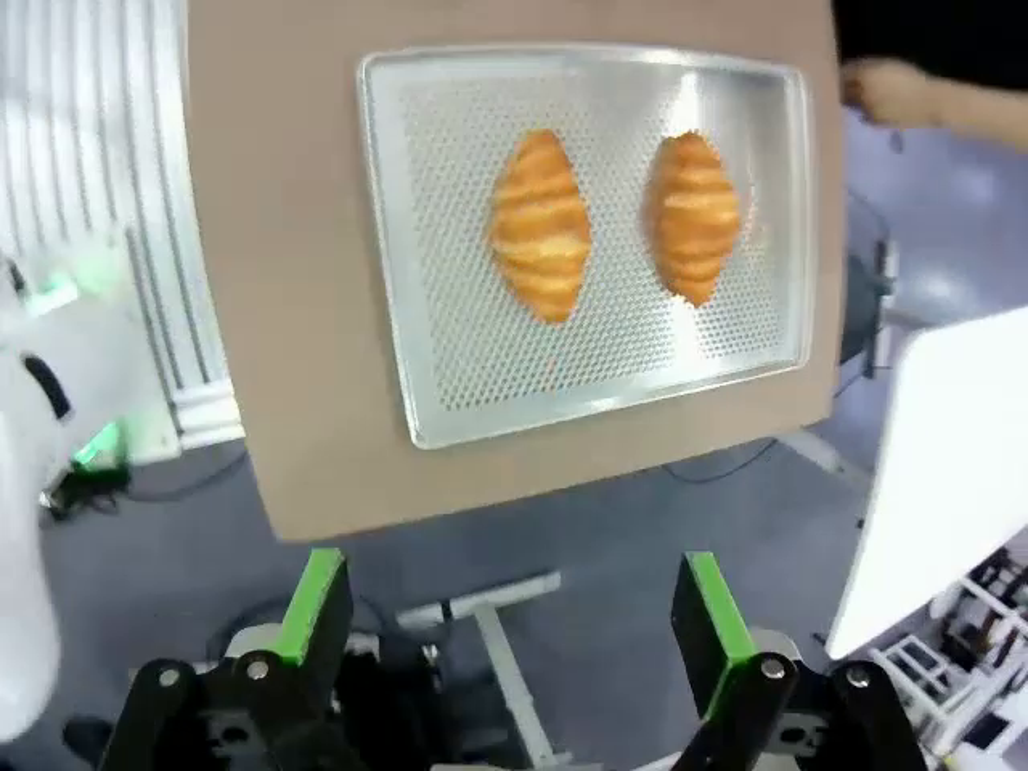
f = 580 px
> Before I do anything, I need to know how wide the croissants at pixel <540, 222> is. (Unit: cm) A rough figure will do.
7 centimeters
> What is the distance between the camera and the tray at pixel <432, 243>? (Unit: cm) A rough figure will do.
42 centimeters
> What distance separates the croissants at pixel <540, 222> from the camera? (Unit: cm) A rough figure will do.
39 centimeters
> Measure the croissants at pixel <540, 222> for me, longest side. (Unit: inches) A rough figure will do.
6 inches
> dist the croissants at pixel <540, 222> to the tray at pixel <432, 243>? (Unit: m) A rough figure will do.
0.08 meters
